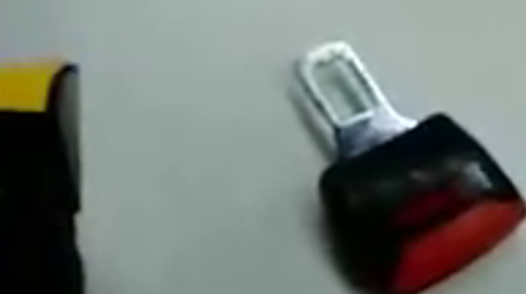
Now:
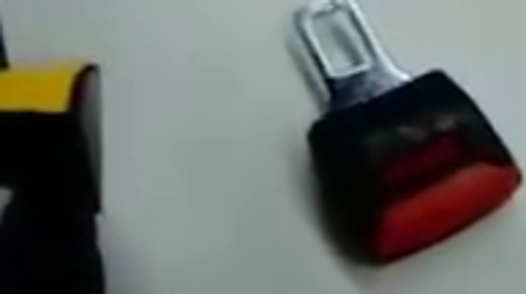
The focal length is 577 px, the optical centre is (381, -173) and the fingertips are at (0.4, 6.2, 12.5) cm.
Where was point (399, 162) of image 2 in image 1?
[412, 205]
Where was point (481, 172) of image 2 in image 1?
[489, 209]
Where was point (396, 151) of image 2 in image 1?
[409, 194]
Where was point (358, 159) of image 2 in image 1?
[371, 204]
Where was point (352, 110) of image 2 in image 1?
[360, 157]
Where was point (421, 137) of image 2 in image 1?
[432, 180]
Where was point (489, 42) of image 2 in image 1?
[480, 82]
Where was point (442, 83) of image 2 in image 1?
[446, 125]
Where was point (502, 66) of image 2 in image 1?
[497, 105]
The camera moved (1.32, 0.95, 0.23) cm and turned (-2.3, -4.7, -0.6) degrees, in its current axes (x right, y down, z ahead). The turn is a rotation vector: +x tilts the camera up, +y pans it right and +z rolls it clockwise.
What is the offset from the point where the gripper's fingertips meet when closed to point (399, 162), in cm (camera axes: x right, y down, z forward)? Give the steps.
In image 1: (412, 205)
Lens distortion: noticeable, but triangulation still works here
Corrected for the turn = (412, 205) rotated by (2.3, 4.7, 0.6) degrees = (455, 176)
Parallax in x = 455 - 399 = 56 px
Pixels from centre = 455 - 381 = 74 px
Depth = (focal length * move right - pixels from centre * move ahead) / parallax = (577 * 1.32 - 74 * 0.23) / 56 = (761.64 - 17.02) / 56 = 744.62 / 56 = 13.3 cm
Right of the camera: about 0.5 cm
Down from the camera: about 8.8 cm
Offset = (right, down, depth) - fingertips = (0.5, 8.8, 13.3) - (0.4, 6.2, 12.5) = (0.1, 2.6, 0.8) cm
If I closed now, would that point be between the fingertips? no
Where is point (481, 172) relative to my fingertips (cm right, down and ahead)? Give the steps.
In image 1: (489, 209)
Lens distortion: too large to triangulate
Estimated depth: about 13.1 cm
Right of the camera: about 2.6 cm
Down from the camera: about 9.1 cm
Offset = (right, down, depth) - fingertips = (2.6, 9.1, 13.1) - (0.4, 6.2, 12.5) = (2.2, 2.9, 0.6) cm
If I closed now, would that point be between the fingertips? no
